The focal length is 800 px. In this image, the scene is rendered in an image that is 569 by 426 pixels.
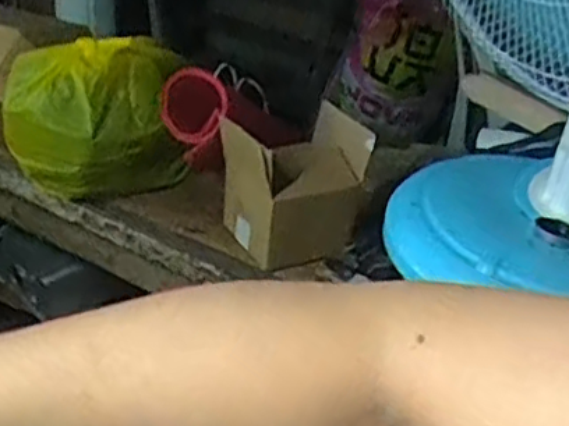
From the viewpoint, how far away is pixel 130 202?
1135 millimetres

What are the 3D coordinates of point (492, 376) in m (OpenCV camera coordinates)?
(0.064, 0.050, 0.247)

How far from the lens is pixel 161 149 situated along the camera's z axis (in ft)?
3.82

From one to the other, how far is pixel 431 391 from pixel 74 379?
137 millimetres

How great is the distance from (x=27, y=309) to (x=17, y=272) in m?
0.08

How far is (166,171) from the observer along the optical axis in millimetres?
1175

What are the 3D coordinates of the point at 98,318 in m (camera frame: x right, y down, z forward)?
(-0.075, 0.042, 0.322)

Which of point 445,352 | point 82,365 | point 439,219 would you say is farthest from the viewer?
point 439,219

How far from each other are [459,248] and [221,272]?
0.45 meters

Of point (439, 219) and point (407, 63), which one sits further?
point (407, 63)

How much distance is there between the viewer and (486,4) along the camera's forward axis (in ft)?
2.07

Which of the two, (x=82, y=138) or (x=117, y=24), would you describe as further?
(x=117, y=24)

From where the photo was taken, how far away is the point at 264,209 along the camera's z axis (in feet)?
3.27

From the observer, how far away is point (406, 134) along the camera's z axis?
219.5 cm

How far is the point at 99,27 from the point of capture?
7.377 feet

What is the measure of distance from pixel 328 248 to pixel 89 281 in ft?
1.37

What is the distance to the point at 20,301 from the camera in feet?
4.52

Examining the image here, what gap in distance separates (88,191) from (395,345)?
0.89 metres

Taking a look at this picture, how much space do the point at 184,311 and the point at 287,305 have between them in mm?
41

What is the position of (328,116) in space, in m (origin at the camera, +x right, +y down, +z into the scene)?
(0.061, -0.134, 1.108)

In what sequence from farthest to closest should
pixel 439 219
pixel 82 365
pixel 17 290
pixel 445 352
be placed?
pixel 17 290 > pixel 439 219 > pixel 82 365 > pixel 445 352

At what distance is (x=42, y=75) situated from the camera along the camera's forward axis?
105.4 cm

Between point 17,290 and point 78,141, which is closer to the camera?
point 78,141
